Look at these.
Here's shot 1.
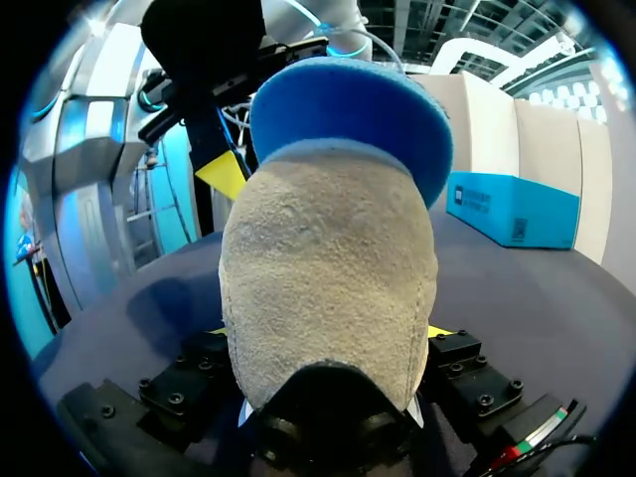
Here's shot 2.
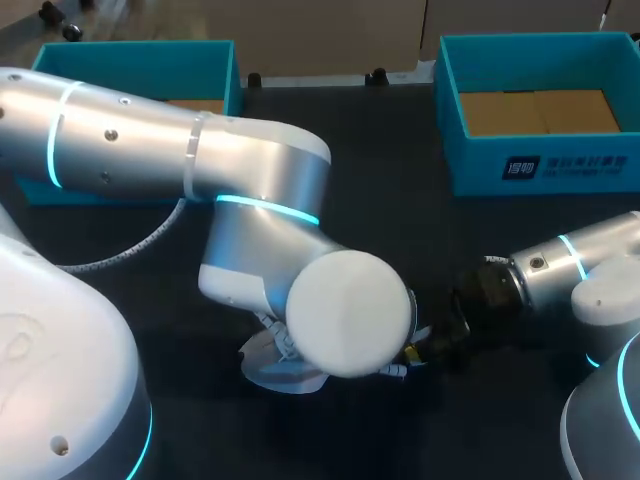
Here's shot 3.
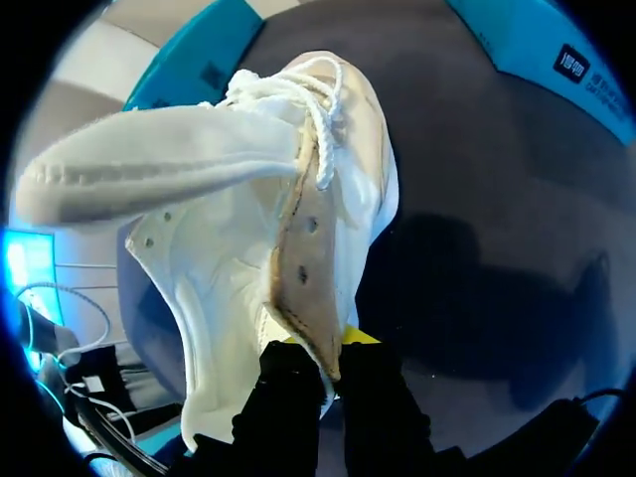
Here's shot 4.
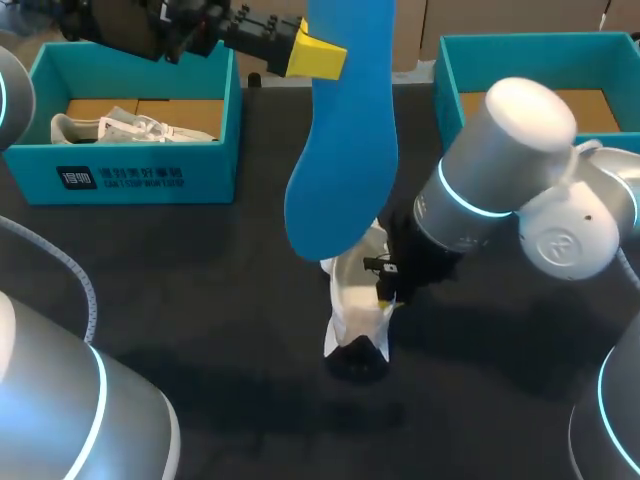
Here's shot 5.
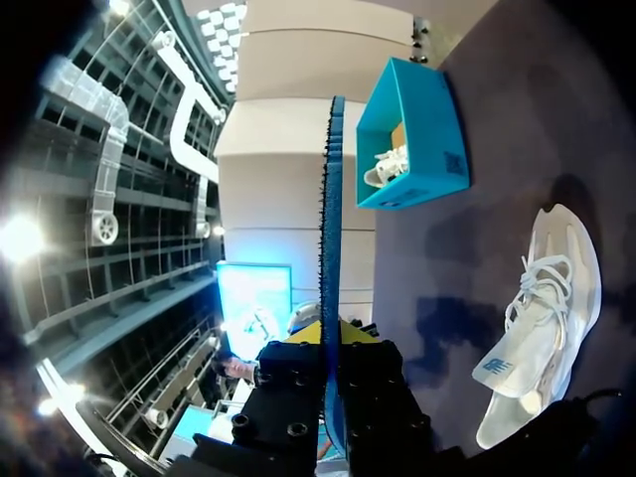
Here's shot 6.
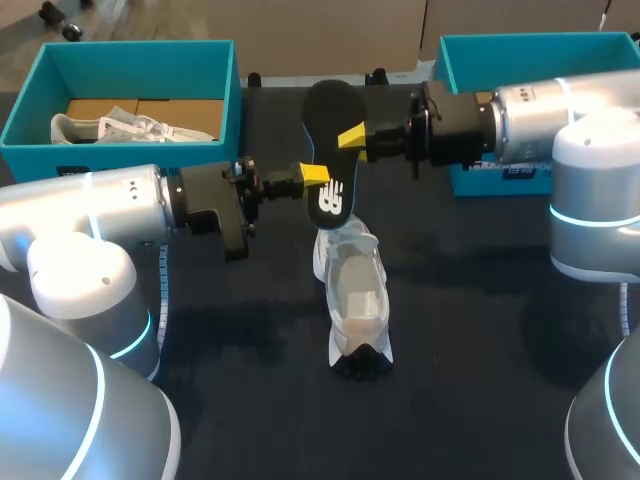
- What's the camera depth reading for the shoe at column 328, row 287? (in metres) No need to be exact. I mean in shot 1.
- about 0.05 meters
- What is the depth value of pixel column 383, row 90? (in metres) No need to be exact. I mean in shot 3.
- about 0.17 meters
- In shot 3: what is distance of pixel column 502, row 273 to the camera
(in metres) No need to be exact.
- about 0.13 meters
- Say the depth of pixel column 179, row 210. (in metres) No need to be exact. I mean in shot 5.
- about 5.16 meters
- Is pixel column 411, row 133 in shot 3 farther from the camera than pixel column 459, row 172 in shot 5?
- no
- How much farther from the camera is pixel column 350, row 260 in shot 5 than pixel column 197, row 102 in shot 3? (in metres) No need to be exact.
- 1.76 meters
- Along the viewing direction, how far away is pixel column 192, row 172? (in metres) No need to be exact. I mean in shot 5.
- about 5.17 meters
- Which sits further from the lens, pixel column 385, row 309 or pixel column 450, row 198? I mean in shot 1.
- pixel column 450, row 198
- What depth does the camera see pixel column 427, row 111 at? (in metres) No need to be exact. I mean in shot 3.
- about 0.15 meters
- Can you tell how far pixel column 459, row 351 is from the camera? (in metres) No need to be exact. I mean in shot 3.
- about 0.14 meters
